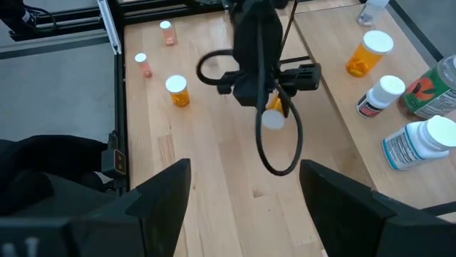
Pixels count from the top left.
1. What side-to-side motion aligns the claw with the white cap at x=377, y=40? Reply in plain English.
To be in line with the white cap at x=377, y=40, the fingertips should slide 22.0 cm right.
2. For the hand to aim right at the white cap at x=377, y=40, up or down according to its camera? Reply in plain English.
In the wrist camera image, pointing straight at the white cap at x=377, y=40 requires the gripper to move up.
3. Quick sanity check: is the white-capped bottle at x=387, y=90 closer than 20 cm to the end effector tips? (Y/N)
N.
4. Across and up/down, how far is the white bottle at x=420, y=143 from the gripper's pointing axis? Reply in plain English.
In the tool frame, pointing the fingers straight at the white bottle at x=420, y=143 calls for a shift of 23.2 cm right and 6.4 cm down.
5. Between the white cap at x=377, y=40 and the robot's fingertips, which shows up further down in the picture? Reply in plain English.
In the picture, the robot's fingertips appear further down.
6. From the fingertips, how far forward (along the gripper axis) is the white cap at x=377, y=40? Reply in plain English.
Depth-wise, along the approach, the white cap at x=377, y=40 lies in front of the fingers by 28.7 cm.
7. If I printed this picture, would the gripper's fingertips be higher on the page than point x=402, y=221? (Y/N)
Y.
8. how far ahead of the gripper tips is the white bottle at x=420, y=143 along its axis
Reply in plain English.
Projected onto the approach axis, the distance from the fingertips to the white bottle at x=420, y=143 comes to 17.0 cm.
